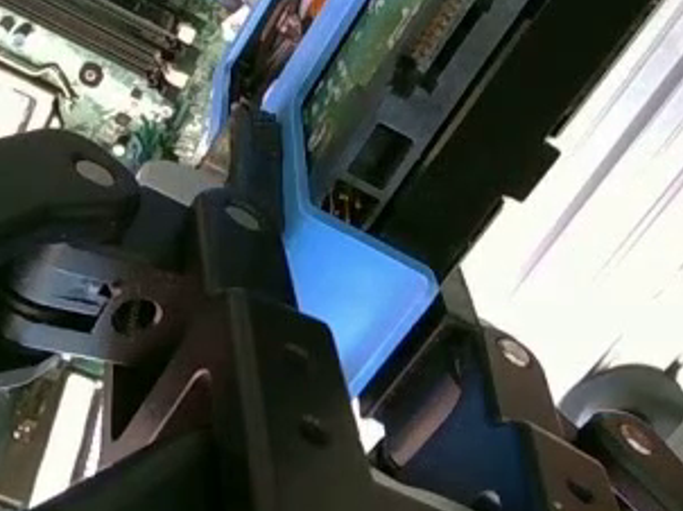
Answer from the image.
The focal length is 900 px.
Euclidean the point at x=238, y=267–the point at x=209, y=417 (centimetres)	2.4
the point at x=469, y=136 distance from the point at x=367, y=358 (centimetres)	3.6
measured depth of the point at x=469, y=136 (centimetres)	13.1
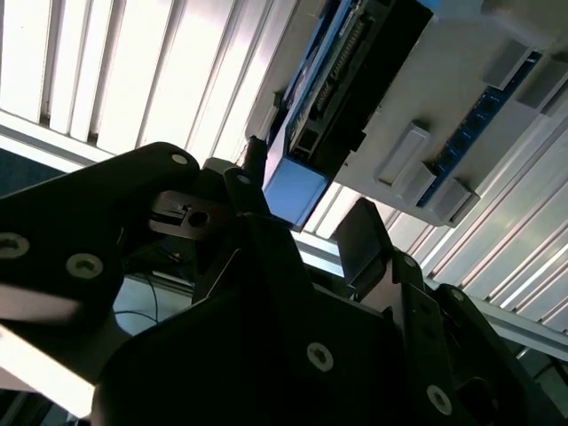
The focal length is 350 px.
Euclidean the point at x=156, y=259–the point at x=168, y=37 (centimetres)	112.0
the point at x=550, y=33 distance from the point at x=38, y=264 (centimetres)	17.2
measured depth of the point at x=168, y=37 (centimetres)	26.0
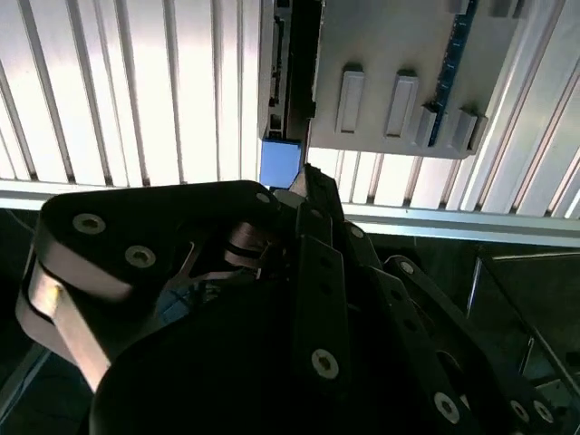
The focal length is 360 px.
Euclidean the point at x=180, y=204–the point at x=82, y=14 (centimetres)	29.8
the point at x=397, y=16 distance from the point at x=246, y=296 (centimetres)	29.0
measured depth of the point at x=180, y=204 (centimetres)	9.4
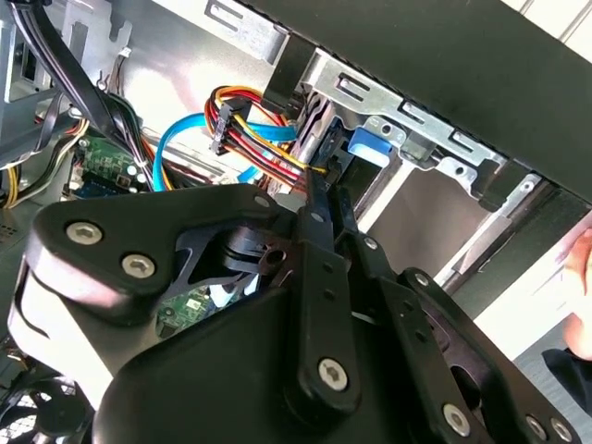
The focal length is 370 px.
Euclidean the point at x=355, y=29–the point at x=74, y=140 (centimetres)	25.6
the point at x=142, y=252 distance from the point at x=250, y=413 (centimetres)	3.8
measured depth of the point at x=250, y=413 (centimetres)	6.0
